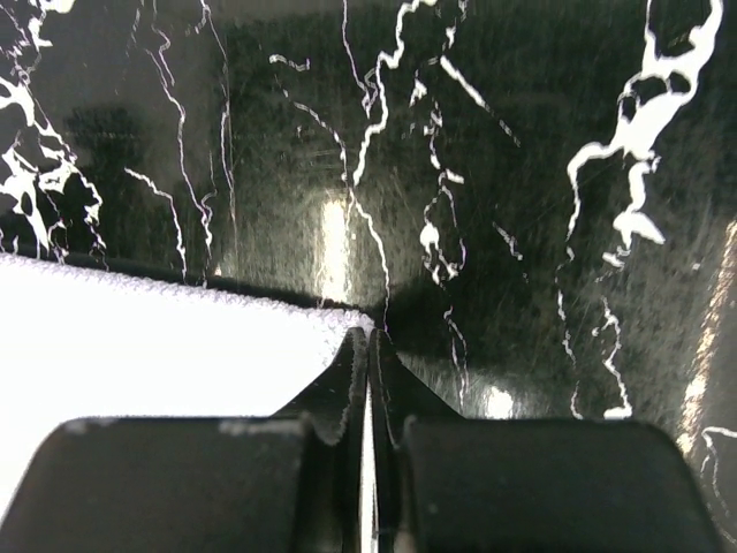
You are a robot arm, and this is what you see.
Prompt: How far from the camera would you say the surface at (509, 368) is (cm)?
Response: 14.4 cm

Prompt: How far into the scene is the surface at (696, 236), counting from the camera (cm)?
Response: 11.9 cm

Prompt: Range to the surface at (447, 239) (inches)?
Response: 5.4 in

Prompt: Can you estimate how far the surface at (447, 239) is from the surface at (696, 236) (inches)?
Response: 2.6 in

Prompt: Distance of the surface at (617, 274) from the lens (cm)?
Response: 12.7 cm

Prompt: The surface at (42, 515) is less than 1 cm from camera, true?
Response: no

